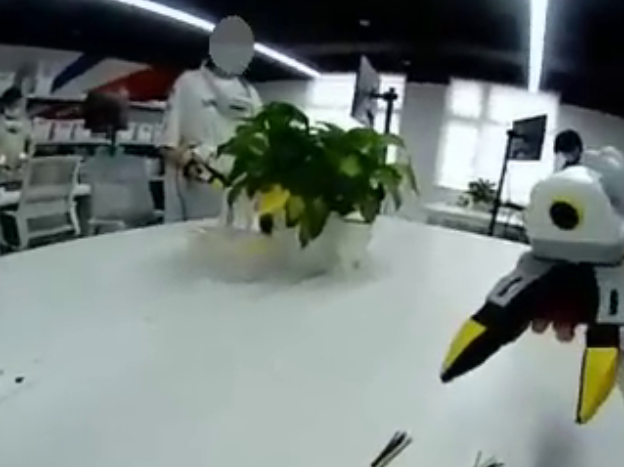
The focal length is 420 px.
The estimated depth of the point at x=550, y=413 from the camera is 338 mm.
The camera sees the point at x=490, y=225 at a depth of 3005 mm.
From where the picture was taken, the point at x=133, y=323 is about 494 mm away.
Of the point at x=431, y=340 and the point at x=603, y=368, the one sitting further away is the point at x=431, y=340.
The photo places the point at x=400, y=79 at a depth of 5847 mm.
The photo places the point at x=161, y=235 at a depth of 1087 mm.
